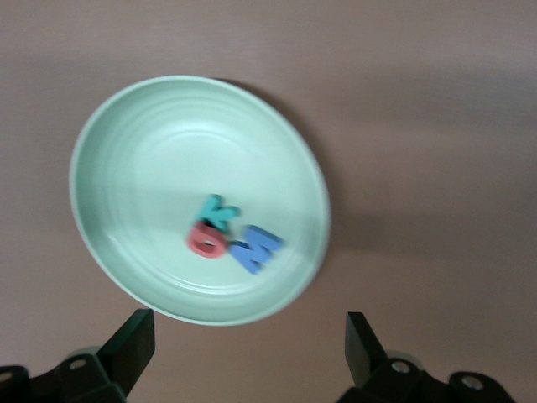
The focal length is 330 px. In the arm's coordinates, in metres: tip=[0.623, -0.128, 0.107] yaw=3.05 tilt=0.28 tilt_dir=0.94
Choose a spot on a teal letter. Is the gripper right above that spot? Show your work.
Teal letter: pixel (216, 213)
Going straight down, the gripper lands at: (276, 242)
Error right in the image ~ -0.046 m
Error up in the image ~ 0.023 m
Image right, in the arm's axes = (cos(yaw), sin(yaw)) = (cos(3.05), sin(3.05)) = (-0.996, 0.091)
Image up, in the arm's axes = (-sin(yaw), cos(yaw)) = (-0.091, -0.996)
Move = error right * image right + error up * image up = -0.046 * (-0.996, 0.091) + 0.023 * (-0.091, -0.996) = (0.044, -0.027) m
New position = tip + move = (0.623, -0.128) + (0.044, -0.027) = (0.667, -0.155) m
Distance to move = sqrt(0.044**2 + (-0.027)**2) = 0.052 m
Lined up (within 0.02 m)? 0.052 >= 0.02, so no
